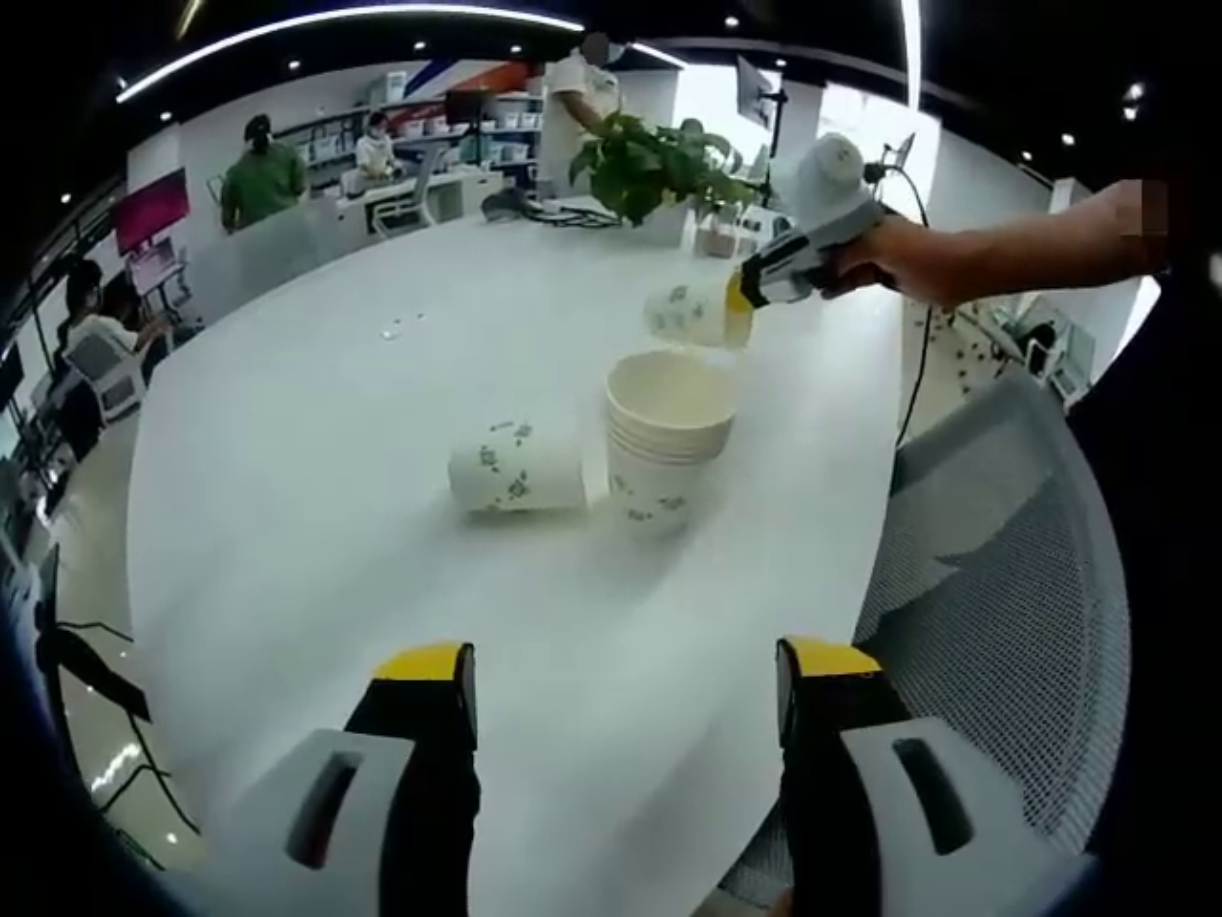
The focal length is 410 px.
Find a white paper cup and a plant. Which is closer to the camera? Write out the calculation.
White paper cup: at (516, 467), depth ≈ 24.0 cm
Plant: at (642, 170), depth ≈ 64.3 cm
Depths: 24.0 < 64.3
Closer to the camera: white paper cup
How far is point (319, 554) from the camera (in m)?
0.23
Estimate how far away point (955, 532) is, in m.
0.29
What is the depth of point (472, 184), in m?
2.40
